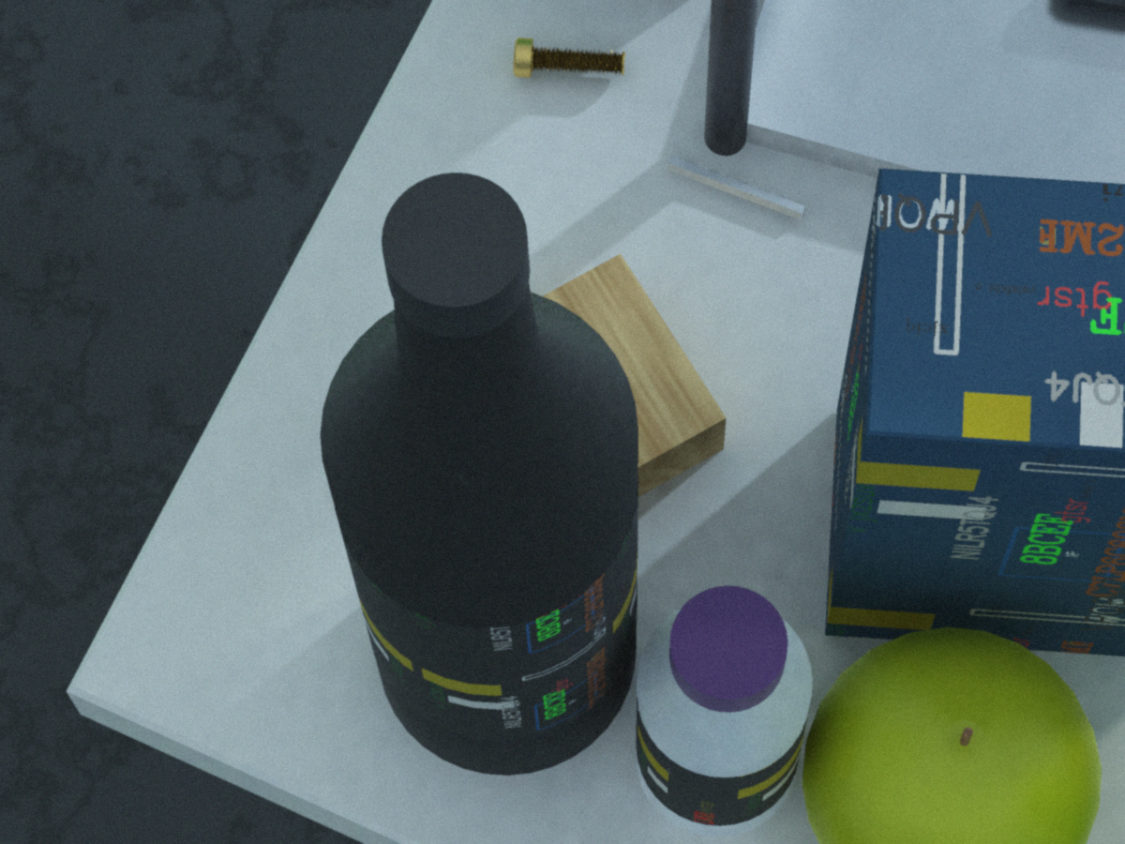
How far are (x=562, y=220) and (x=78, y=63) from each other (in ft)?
2.700

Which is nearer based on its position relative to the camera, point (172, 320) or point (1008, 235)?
point (1008, 235)

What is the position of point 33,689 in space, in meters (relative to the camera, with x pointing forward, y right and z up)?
(1.627, -0.270, -0.137)

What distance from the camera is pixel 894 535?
2.766 ft

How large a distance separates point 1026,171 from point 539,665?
0.251m

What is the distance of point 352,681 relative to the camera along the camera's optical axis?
3.061 ft

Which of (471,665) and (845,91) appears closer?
(471,665)

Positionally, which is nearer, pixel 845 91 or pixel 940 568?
pixel 940 568

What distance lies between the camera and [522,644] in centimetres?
79.9

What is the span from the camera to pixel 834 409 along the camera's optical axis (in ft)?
3.147

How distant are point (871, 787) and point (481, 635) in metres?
0.128

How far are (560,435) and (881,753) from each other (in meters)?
0.174

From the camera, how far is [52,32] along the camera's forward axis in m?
1.756

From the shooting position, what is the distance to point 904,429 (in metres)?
0.772

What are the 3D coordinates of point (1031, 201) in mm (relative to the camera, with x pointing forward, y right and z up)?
(792, 116, 55)

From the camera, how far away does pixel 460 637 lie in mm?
791

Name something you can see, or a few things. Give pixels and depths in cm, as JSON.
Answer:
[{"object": "bolt", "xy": [562, 60], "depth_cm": 99.2}]

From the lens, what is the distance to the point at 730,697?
805 millimetres
